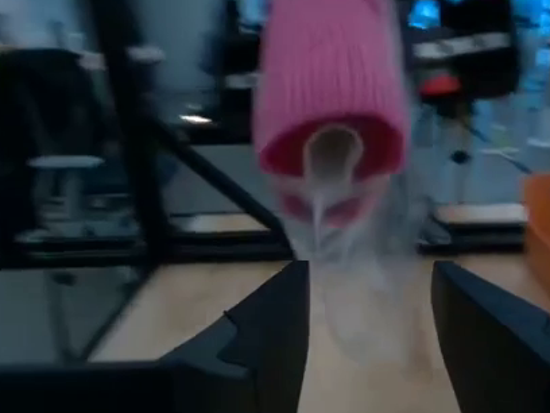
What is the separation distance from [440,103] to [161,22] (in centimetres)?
516.6

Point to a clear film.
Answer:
(345, 262)

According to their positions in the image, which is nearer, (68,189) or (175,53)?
(68,189)

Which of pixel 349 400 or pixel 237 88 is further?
pixel 349 400

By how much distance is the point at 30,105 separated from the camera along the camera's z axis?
1963mm

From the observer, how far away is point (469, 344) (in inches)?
3.09

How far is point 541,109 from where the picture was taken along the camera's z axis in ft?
11.48

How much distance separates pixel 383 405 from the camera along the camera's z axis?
1.303 ft

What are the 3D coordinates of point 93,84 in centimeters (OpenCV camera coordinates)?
(-88.0, -60.0, 225.9)

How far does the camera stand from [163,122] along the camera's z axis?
24.89 inches

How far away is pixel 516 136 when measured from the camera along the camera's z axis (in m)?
3.60

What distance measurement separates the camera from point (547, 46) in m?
3.34

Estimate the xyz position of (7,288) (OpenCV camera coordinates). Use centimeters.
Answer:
(-129.9, 39.9, 230.8)

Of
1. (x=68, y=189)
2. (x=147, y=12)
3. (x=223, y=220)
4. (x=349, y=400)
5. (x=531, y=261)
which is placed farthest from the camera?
(x=147, y=12)

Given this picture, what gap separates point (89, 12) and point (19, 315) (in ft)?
6.19

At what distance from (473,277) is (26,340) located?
2.13 metres

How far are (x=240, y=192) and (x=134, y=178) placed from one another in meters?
0.15

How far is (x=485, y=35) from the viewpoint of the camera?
0.24 m
